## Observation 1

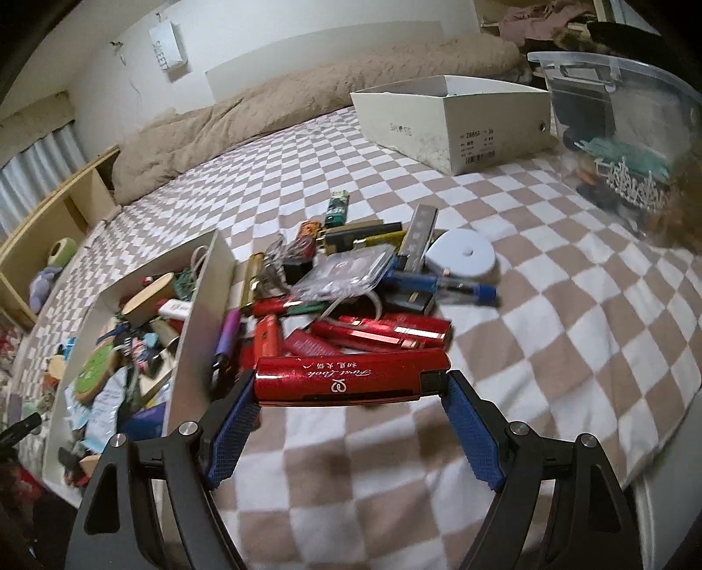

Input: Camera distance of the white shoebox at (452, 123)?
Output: 269 mm
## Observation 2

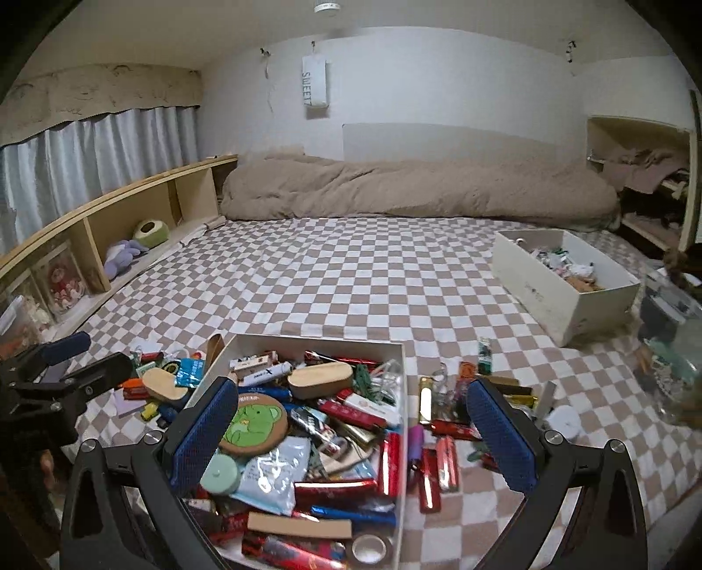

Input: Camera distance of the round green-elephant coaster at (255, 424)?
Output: 279 mm
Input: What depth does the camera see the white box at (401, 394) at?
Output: 317 mm
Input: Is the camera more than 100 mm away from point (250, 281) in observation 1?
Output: Yes
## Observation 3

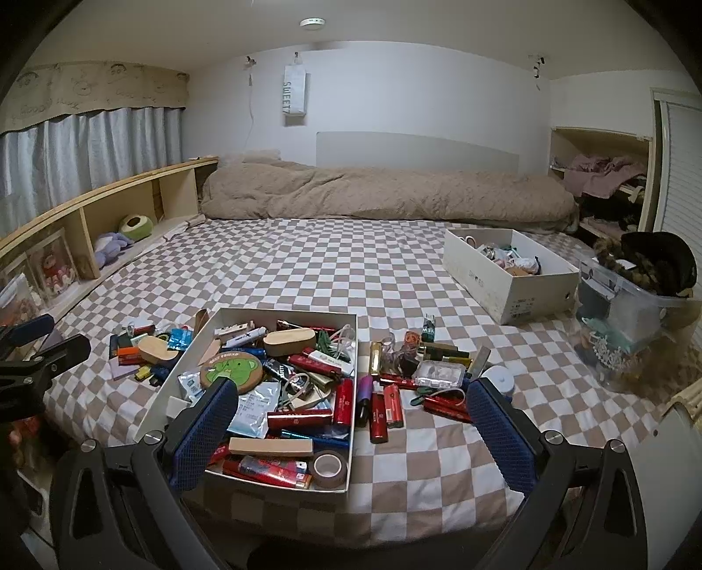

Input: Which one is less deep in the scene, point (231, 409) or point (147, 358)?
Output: Point (231, 409)
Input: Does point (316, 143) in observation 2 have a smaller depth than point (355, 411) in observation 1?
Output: No
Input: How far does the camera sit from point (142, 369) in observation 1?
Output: 188 mm
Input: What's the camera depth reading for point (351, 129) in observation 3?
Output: 1227 mm
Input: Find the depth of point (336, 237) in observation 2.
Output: 862 mm
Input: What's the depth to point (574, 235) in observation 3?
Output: 1033 mm
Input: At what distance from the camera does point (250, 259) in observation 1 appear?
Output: 283 mm
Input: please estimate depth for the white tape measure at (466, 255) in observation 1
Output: 200 mm
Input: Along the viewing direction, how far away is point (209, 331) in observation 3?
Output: 440 mm
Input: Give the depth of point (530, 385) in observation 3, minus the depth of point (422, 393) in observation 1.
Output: 263 mm
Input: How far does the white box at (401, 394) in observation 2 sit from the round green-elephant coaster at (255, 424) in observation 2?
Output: 181 mm
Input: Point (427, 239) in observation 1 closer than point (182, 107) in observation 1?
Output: Yes
